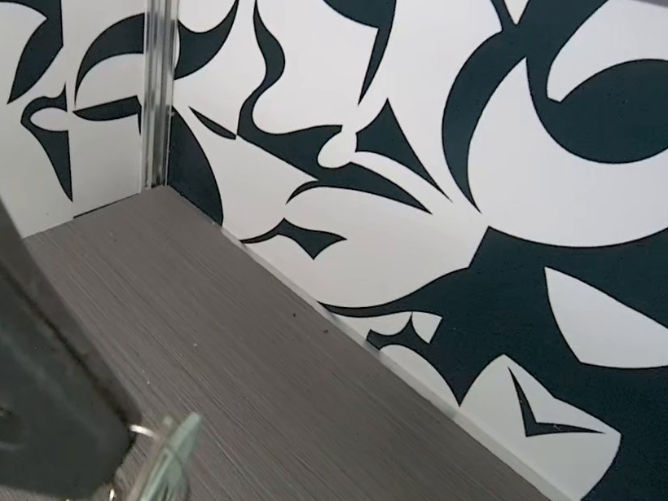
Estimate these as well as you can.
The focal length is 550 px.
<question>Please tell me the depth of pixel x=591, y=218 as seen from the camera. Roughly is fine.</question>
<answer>about 21 in</answer>
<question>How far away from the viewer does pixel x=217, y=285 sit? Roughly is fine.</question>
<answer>about 27 in</answer>
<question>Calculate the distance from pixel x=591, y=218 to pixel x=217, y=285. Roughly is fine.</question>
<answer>about 15 in</answer>
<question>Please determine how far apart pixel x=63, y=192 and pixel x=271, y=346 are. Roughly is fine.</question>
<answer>about 16 in</answer>
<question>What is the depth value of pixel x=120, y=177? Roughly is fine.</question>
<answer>about 32 in</answer>
